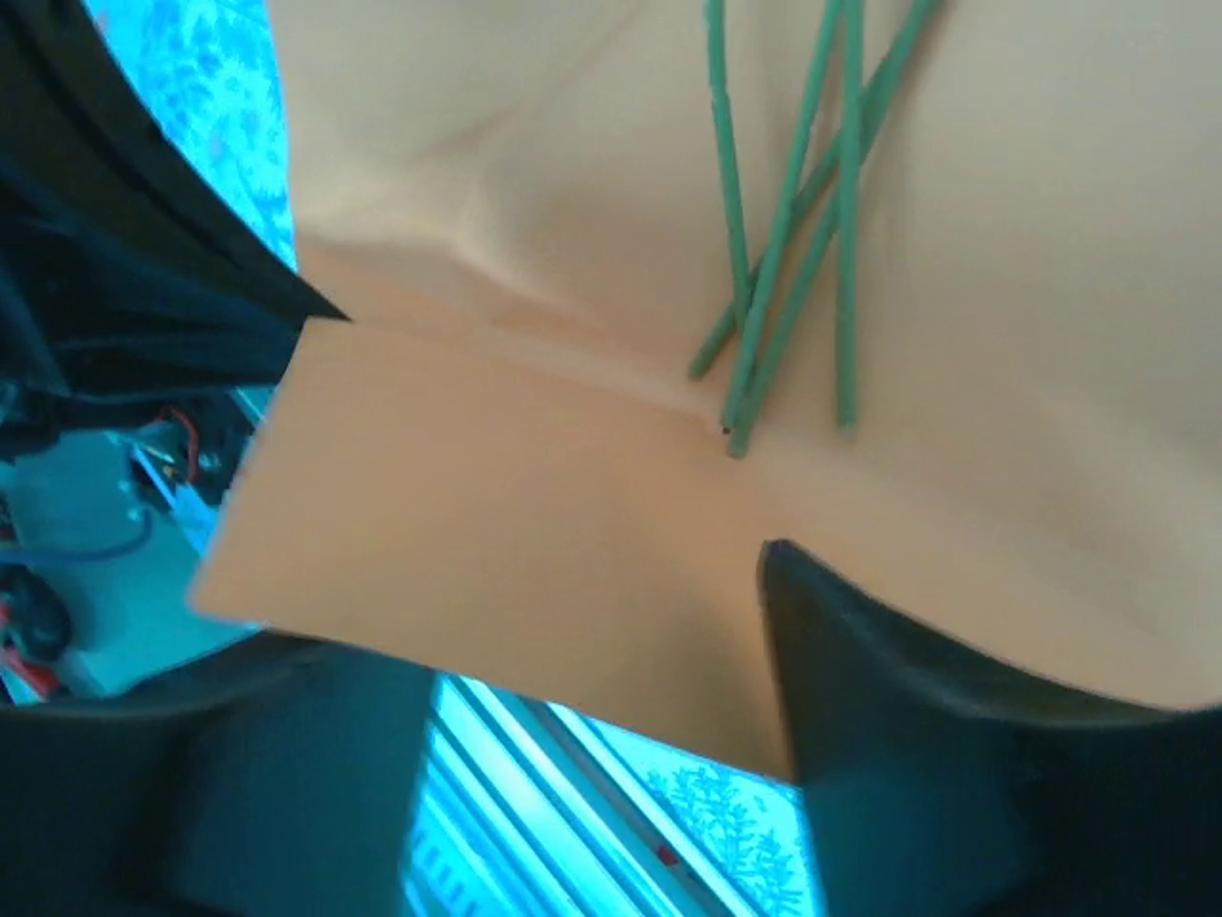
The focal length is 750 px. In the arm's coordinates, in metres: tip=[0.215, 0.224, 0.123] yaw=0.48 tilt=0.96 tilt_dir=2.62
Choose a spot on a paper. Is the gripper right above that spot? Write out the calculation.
Paper: pixel (1020, 495)
Going straight down, the gripper lands at: (819, 488)
Offset right in the image ~ 0.057 m
Offset up in the image ~ 0.003 m
Image right, in the arm's axes = (cos(yaw), sin(yaw)) = (cos(0.48), sin(0.48)) = (0.887, 0.462)
Image up, in the arm's axes = (-sin(yaw), cos(yaw)) = (-0.462, 0.887)
Move = offset right * image right + offset up * image up = 0.057 * (0.887, 0.462) + 0.003 * (-0.462, 0.887) = (0.049, 0.029) m
Target = tip + move = (0.215, 0.224) + (0.049, 0.029) = (0.264, 0.253) m
Distance to move = sqrt(0.049**2 + 0.029**2) = 0.057 m
Lined up (within 0.02 m)? 0.057 >= 0.02, so no
